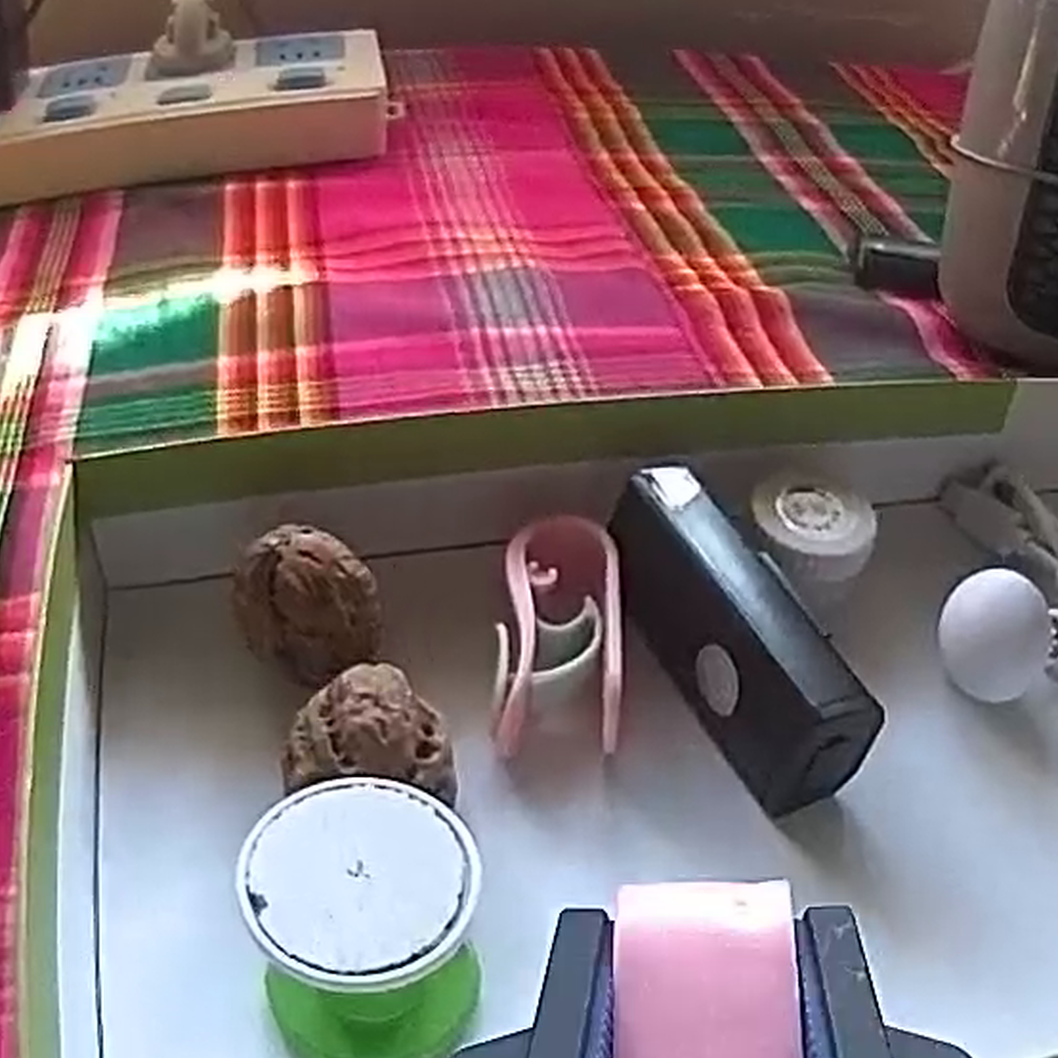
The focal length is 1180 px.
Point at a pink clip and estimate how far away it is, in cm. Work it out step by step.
Location: (566, 583)
Endpoints: (499, 636), (621, 636)
Size in the image = 621 - 499 = 122 px
Actual size ~ 2.2 cm
Depth = focal length * actual size / size in the image = 1180 * 2.2 / 122 = 21.3 cm
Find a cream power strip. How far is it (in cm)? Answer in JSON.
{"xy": [291, 100], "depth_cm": 34.5}
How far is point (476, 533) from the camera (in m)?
0.24
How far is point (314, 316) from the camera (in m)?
0.29
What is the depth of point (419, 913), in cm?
15.0
